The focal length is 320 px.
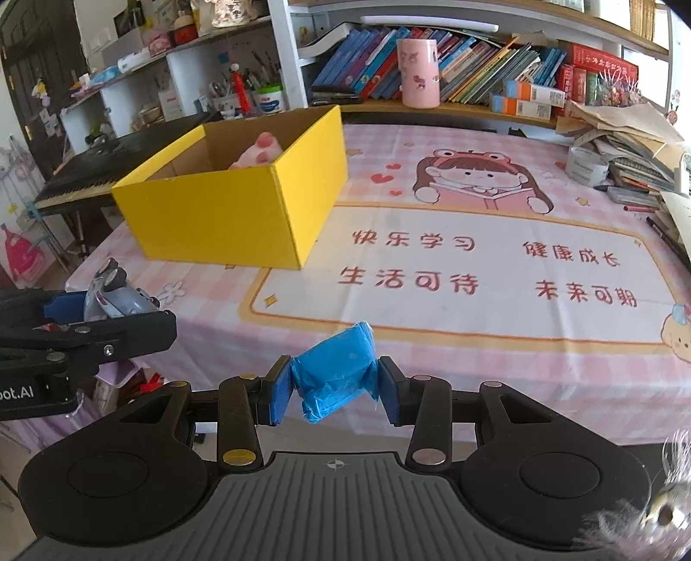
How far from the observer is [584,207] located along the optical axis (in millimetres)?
350

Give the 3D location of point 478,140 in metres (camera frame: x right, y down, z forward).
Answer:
(0.285, -0.289, 0.542)

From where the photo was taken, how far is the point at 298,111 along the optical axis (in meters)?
0.40

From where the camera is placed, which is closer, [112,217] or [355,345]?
[355,345]

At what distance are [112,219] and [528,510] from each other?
5.618 ft

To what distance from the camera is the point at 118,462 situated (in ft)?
0.15

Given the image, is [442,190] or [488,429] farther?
[442,190]

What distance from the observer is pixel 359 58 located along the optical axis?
621 millimetres

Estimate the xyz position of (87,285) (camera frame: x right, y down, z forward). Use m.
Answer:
(-0.362, -0.002, 0.374)

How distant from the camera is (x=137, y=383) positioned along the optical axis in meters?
0.97

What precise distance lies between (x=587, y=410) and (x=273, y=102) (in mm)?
890

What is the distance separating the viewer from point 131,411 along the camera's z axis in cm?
6.8

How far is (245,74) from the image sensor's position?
0.81 m

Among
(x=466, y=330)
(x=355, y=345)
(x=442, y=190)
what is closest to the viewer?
(x=355, y=345)

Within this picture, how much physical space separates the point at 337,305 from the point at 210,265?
0.17 m

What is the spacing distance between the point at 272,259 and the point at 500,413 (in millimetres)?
282

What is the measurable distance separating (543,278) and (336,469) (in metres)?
0.30

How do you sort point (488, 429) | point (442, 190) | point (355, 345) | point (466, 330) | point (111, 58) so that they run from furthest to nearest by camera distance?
point (111, 58), point (442, 190), point (466, 330), point (355, 345), point (488, 429)

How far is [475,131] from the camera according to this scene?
579 millimetres

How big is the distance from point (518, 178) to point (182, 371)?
1.878 ft

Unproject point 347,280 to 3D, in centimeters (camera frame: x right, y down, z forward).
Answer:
(1.4, -0.6, 30.7)

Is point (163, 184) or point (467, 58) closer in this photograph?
point (163, 184)

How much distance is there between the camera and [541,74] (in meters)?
0.51
